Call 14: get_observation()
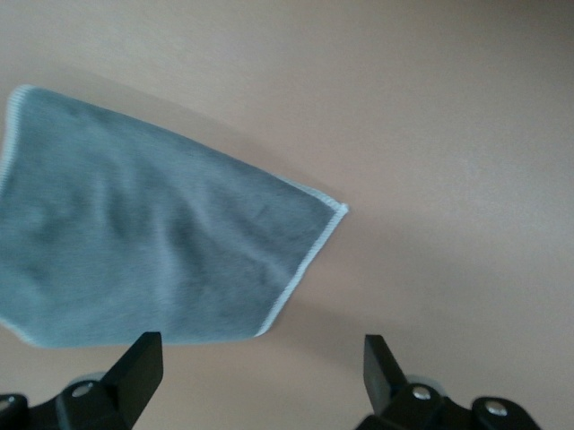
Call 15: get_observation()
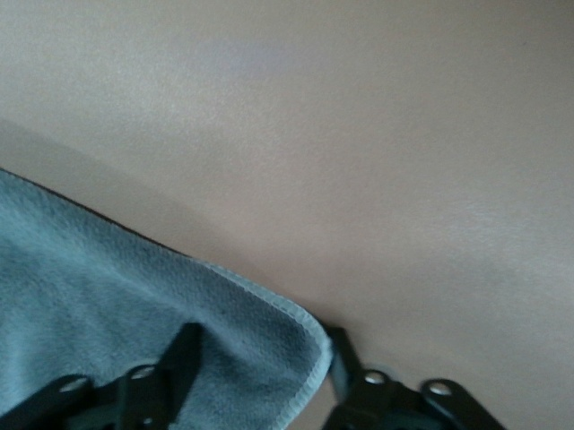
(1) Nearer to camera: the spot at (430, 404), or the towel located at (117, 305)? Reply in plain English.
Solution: It's the spot at (430, 404).
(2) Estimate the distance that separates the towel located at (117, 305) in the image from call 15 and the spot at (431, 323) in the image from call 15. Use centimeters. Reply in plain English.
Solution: Around 13.6cm, point to point.
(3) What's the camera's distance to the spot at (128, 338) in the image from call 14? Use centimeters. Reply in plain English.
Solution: Around 29.0cm.
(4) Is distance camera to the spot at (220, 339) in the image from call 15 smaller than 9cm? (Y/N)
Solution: N
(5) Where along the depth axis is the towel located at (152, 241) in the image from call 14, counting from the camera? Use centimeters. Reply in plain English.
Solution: About 27.5cm from the camera.
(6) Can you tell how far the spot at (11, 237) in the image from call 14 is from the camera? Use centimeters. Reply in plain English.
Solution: The depth is 27.2cm.
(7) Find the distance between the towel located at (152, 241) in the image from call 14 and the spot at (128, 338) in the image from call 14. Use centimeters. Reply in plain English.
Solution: roughly 8.8cm
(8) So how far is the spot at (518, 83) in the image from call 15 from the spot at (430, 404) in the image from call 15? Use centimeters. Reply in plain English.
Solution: They're about 13.0cm apart.
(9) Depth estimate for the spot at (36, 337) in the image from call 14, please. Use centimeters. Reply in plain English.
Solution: Depth: 28.9cm.
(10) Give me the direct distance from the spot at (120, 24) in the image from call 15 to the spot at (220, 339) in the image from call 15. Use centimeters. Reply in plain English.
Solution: About 14.2cm apart.
